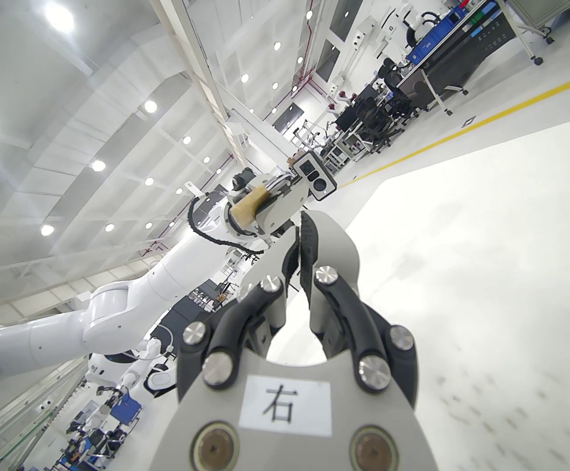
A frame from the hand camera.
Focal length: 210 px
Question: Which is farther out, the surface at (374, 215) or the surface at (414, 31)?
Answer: the surface at (414, 31)

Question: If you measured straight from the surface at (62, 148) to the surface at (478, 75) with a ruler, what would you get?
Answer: ~6.21 meters

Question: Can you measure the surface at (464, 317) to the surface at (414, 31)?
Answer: ~4.23 meters

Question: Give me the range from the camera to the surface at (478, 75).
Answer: ~2.63 meters

